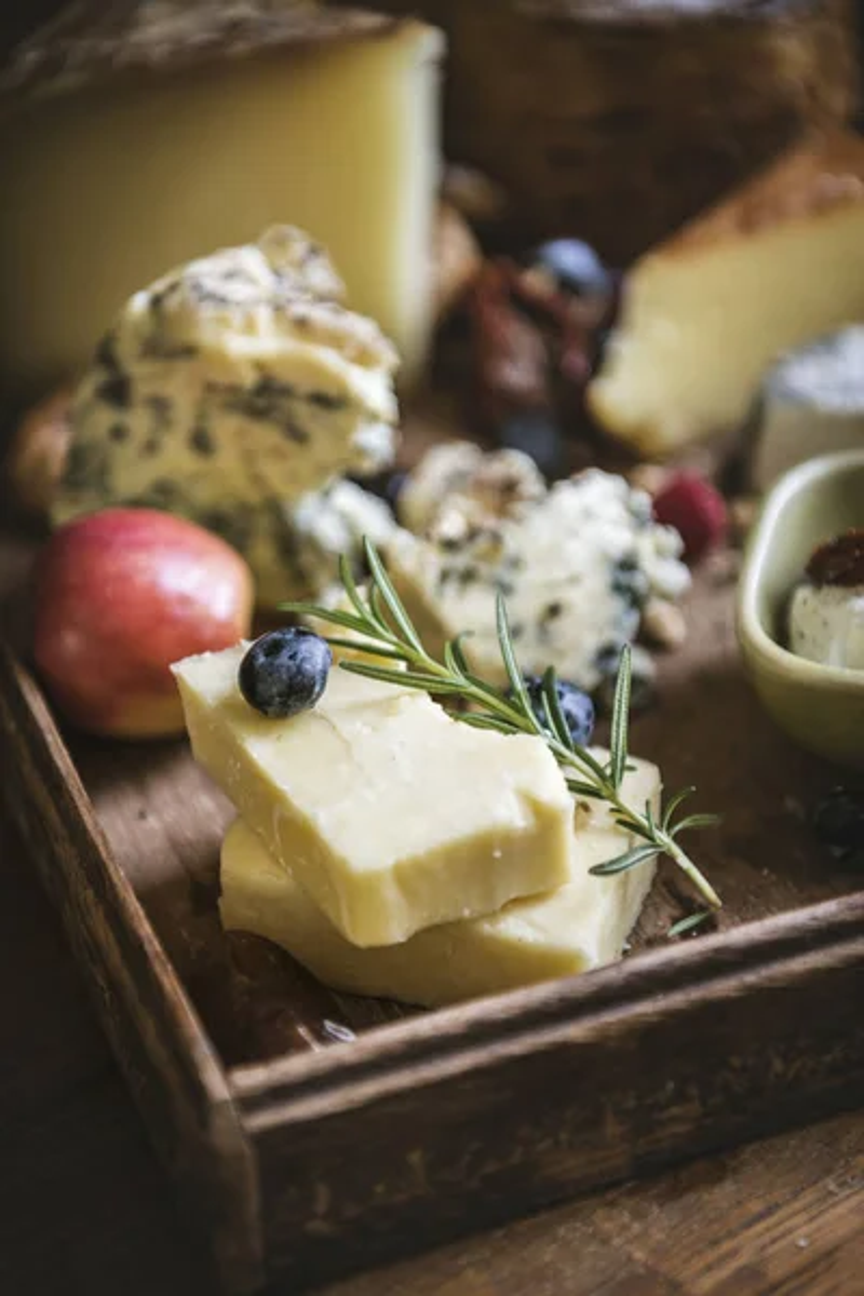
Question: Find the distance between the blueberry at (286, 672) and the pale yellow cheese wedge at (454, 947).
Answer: About 5.5 cm.

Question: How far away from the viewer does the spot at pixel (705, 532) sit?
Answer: About 57.0 cm.

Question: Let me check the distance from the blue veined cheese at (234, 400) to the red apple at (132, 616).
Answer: About 6.1 cm.

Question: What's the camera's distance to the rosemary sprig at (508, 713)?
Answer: About 45.2 cm.

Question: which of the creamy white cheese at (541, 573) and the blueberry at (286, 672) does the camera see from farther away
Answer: The creamy white cheese.

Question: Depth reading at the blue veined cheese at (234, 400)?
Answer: About 53.5 cm.

